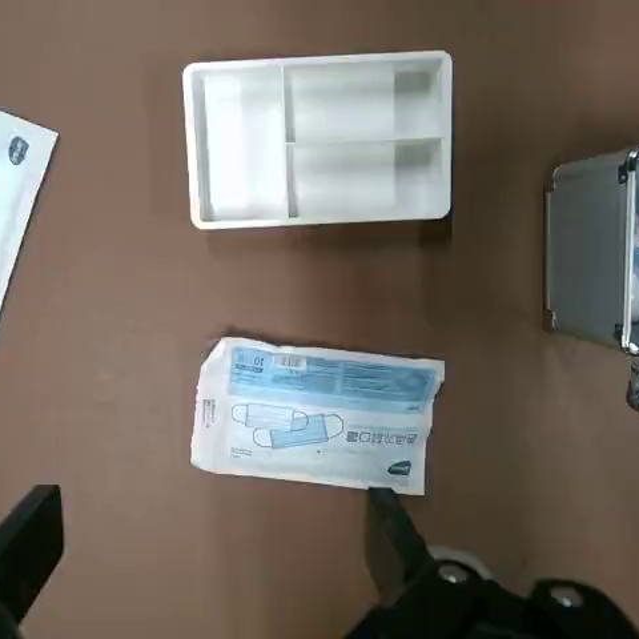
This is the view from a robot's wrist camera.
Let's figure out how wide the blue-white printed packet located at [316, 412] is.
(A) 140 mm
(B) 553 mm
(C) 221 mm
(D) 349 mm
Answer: A
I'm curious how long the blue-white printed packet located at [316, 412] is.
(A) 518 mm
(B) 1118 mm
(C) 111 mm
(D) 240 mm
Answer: D
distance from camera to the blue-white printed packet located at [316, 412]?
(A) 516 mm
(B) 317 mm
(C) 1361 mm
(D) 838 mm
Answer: A
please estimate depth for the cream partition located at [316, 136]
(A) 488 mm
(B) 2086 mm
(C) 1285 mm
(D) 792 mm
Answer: A
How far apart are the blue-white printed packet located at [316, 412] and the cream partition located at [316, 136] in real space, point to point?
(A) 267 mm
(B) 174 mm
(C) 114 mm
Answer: A
